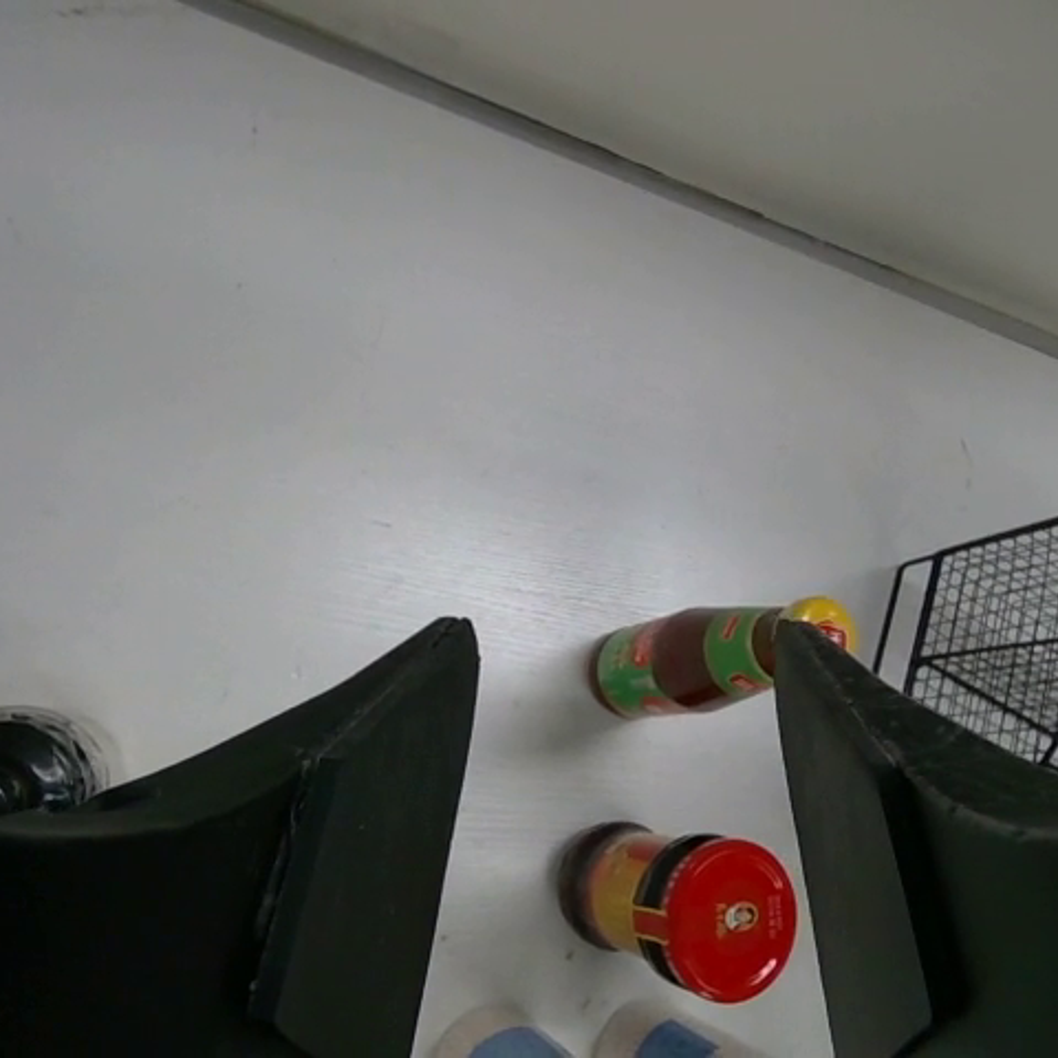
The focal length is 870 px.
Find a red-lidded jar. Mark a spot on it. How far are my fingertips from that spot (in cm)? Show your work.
Where the fingertips would meet: pixel (624, 635), depth ≈ 14.9 cm
Red-lidded jar: pixel (699, 904), depth ≈ 35.7 cm
Forward = object depth - fingertip depth = 35.7 - 14.9 = 20.8 cm
Right of the fingertips ≈ 2.3 cm
Down from the fingertips ≈ 13.5 cm
Distance = √(forward² + right² + down²) = √(20.8² + 2.3² + 13.5²) = 24.9 cm
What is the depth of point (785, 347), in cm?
62.5
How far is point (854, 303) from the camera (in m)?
0.67
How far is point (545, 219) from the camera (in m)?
0.55
